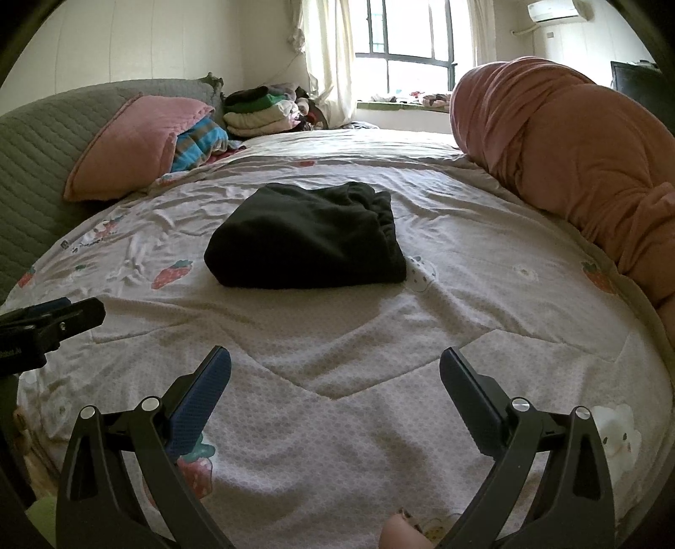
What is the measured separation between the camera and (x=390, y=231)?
0.846 feet

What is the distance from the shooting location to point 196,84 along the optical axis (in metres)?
1.252

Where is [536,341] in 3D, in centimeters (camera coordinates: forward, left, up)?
(15.8, -16.2, -5.2)

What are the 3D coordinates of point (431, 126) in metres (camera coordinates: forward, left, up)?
(2.387, -1.070, 1.679)

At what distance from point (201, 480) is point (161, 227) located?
1.589 ft

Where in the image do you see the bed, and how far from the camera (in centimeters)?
[485, 275], 24.3 centimeters

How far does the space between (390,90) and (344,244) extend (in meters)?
3.492

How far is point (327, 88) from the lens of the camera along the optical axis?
211.6 cm

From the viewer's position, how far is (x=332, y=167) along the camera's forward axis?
634 millimetres

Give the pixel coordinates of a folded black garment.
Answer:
(306, 237)

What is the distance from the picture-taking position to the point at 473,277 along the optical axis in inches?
9.38

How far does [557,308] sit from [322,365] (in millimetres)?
233

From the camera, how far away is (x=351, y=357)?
6.97 inches

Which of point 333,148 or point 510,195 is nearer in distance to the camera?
point 510,195

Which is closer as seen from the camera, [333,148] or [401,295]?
[401,295]

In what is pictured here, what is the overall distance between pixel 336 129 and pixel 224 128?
1136 millimetres

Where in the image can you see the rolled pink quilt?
(570,139)

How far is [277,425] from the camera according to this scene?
13.5 centimetres

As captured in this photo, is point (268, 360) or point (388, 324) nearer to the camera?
point (268, 360)

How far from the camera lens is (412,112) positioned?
2.336 meters
